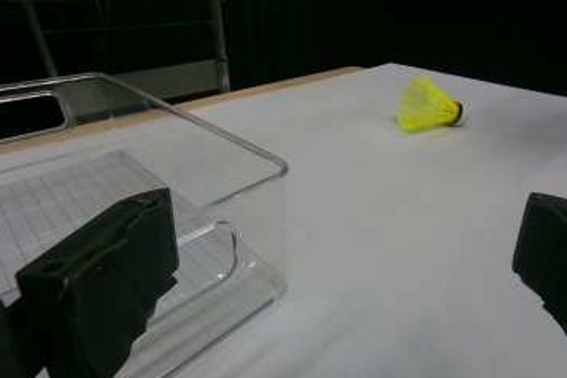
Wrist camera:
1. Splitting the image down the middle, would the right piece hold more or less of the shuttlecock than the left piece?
more
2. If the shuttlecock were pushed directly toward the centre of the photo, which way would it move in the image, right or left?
left
